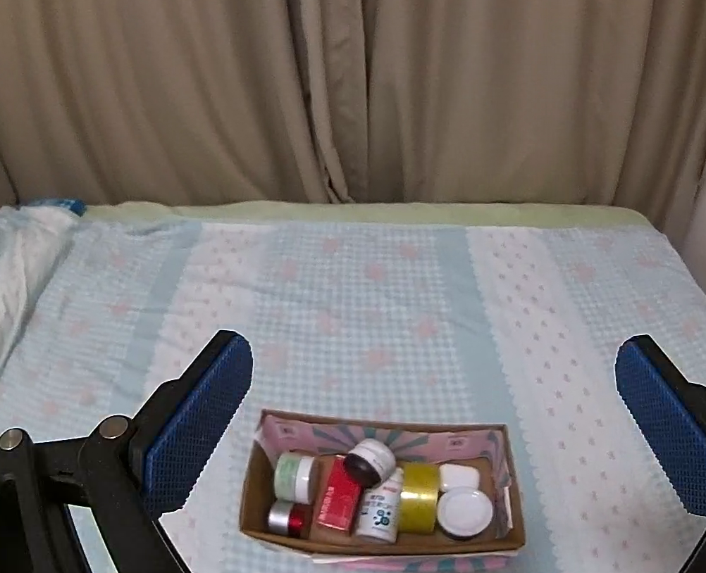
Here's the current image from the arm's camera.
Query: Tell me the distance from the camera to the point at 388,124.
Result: approximately 916 mm
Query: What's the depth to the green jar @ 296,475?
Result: approximately 503 mm
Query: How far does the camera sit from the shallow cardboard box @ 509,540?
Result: approximately 410 mm
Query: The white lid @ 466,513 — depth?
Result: approximately 462 mm
